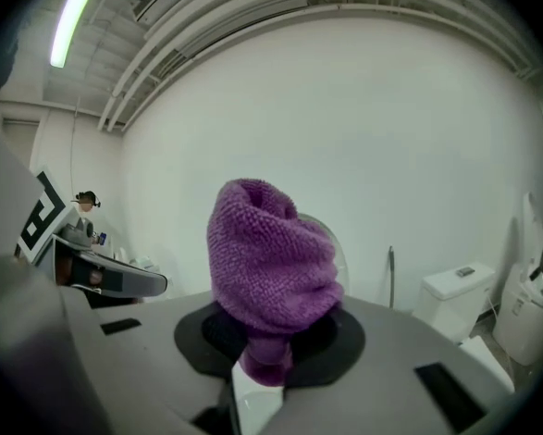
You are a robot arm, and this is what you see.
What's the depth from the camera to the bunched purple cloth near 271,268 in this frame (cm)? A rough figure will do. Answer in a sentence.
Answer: The camera is 6 cm from the bunched purple cloth near 271,268.
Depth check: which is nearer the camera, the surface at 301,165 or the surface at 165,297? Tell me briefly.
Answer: It looks like the surface at 301,165 is nearer.
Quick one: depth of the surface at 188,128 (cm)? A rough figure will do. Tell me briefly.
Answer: 93 cm or so.
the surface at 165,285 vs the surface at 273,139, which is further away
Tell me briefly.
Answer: My answer is the surface at 273,139.
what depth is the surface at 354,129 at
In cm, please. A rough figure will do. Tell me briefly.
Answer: I'd say 58 cm.
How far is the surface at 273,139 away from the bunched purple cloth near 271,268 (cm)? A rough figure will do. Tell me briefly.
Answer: Just about 82 cm.
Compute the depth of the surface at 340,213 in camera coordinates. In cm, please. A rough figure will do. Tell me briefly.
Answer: About 65 cm from the camera.
